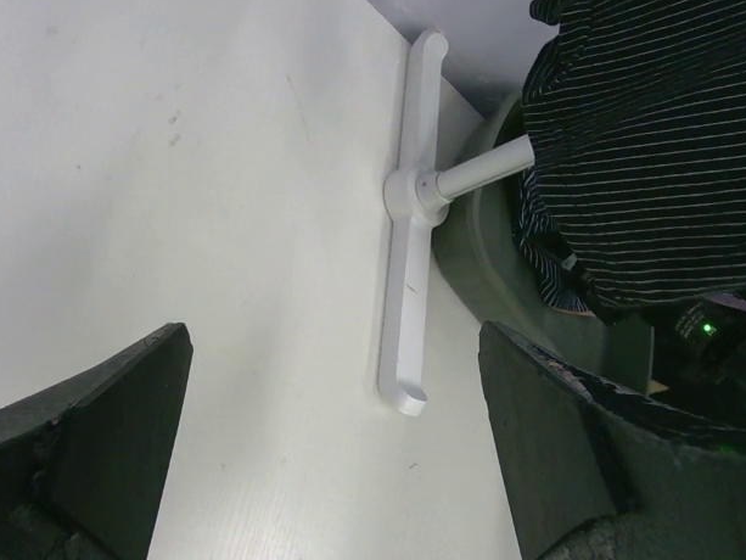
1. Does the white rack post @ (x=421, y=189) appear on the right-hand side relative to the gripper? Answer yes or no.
Yes
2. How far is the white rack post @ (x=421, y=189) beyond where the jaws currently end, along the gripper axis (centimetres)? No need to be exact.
25 centimetres
